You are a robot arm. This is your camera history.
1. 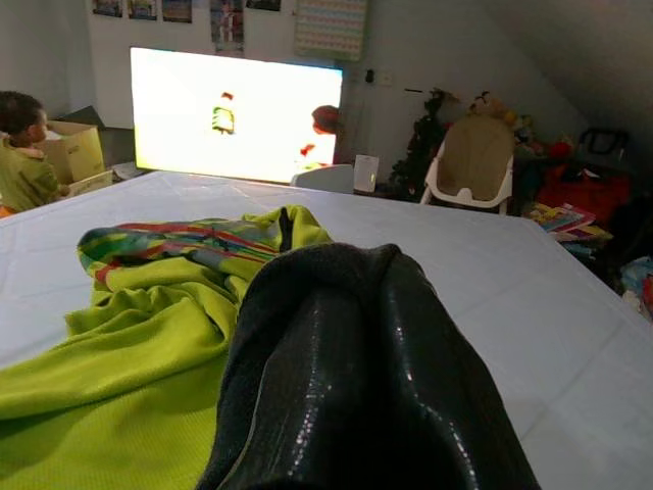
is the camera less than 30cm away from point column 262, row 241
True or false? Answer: false
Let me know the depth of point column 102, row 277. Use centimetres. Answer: 31.4cm
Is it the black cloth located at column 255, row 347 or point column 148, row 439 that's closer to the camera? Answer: the black cloth located at column 255, row 347
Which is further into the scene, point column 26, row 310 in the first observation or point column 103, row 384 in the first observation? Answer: point column 26, row 310 in the first observation
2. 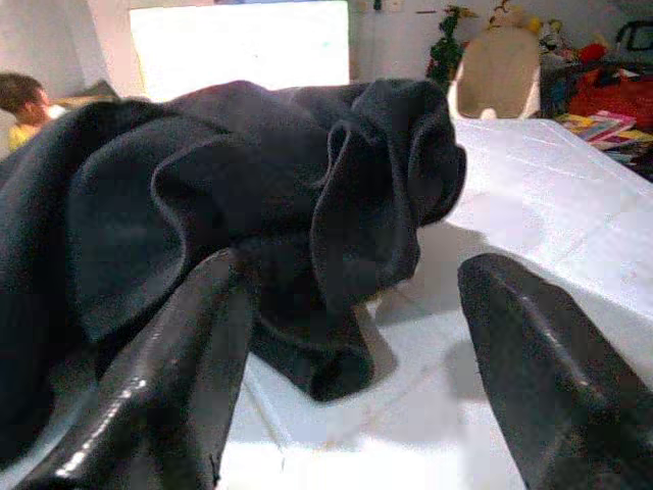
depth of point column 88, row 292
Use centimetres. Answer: 18.3cm
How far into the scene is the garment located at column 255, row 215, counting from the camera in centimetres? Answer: 19.4cm
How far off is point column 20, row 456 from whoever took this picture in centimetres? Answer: 16.5cm
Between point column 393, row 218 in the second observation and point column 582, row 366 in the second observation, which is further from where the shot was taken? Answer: point column 393, row 218 in the second observation
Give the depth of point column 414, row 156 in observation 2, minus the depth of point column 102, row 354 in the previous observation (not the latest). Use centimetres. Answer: -4.8cm
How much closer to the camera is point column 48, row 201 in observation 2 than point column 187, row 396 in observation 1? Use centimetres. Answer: 4.0cm
